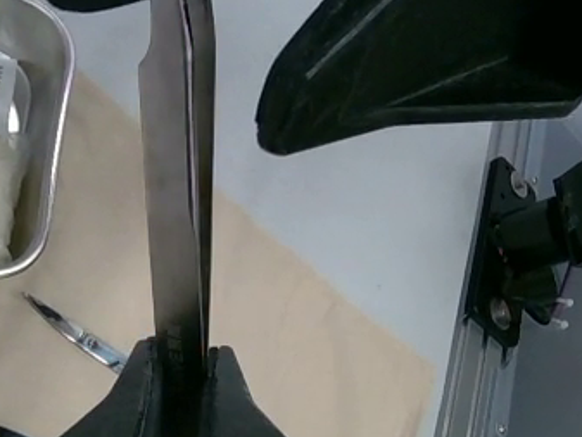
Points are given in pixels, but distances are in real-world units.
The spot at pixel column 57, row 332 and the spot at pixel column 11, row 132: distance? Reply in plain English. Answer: 113 millimetres
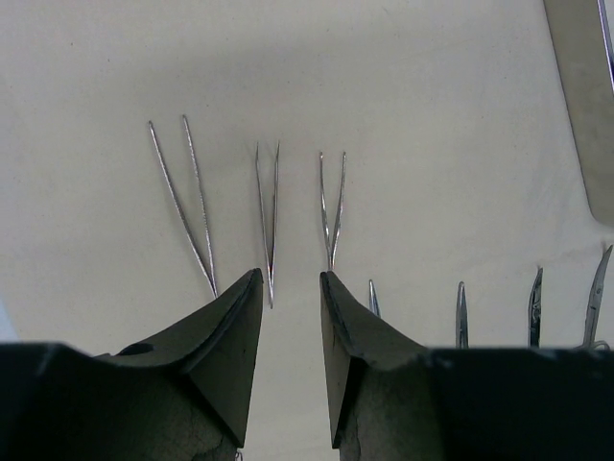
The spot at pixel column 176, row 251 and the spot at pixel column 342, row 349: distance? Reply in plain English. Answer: 203 millimetres
